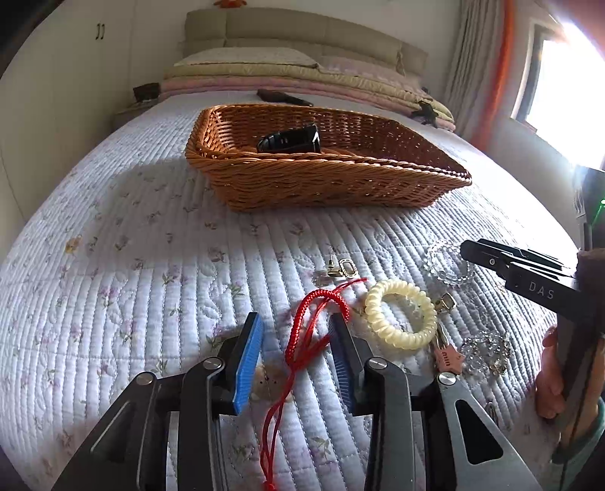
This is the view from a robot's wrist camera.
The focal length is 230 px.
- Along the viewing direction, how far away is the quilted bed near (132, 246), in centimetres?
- It's about 14.9 cm away.
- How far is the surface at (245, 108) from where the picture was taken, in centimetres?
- Its depth is about 24.5 cm.
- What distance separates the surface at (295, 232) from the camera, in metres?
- About 0.184 m from the camera.
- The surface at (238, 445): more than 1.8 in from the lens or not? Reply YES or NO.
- YES
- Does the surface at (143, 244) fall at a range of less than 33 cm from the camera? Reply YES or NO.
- YES
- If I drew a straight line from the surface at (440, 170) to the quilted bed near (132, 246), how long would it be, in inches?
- About 10.8 in, straight-line.
